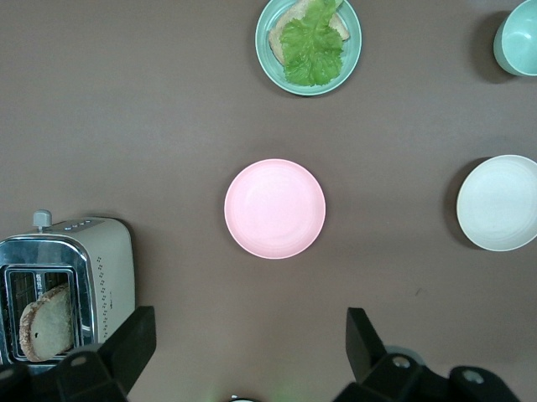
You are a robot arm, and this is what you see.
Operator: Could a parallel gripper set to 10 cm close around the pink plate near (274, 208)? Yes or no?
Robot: No
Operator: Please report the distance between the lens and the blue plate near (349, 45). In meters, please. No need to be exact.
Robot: 0.61 m
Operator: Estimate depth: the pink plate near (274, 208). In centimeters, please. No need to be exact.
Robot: 67 cm
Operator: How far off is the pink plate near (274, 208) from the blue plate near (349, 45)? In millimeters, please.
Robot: 345 mm
